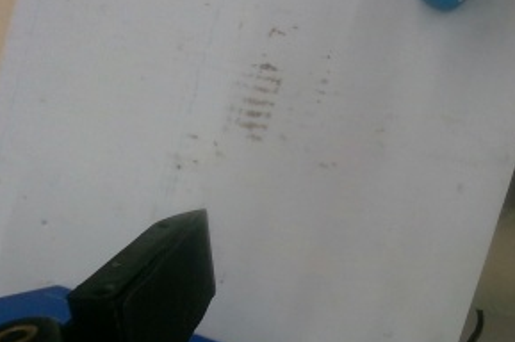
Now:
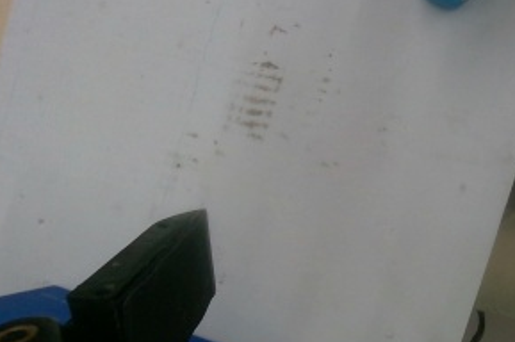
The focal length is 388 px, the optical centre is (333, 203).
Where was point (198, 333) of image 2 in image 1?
[198, 332]
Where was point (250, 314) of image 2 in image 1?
[250, 313]
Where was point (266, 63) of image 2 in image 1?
[265, 65]
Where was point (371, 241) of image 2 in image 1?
[369, 240]
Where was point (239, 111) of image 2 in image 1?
[239, 112]
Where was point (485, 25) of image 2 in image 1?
[482, 26]
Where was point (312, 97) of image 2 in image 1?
[311, 98]
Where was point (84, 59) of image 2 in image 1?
[85, 62]
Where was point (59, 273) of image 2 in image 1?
[62, 273]
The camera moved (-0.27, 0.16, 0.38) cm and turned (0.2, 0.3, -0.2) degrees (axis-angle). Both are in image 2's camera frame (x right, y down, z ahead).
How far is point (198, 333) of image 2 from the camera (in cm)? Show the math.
In image 1: (198, 332)
Lens distortion: small
Without the rotation = (198, 332) rotated by (-0.2, -0.3, 0.2) degrees = (195, 333)
Parallax in x = 195 − 198 = -3 px, too small to triangulate
Depth ≈ 35.7 cm
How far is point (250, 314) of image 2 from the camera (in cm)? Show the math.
In image 1: (250, 313)
Lens distortion: small
Without the rotation = (250, 313) rotated by (-0.2, -0.3, 0.2) degrees = (247, 314)
Parallax in x = 247 − 250 = -3 px, too small to triangulate
Depth ≈ 35.3 cm
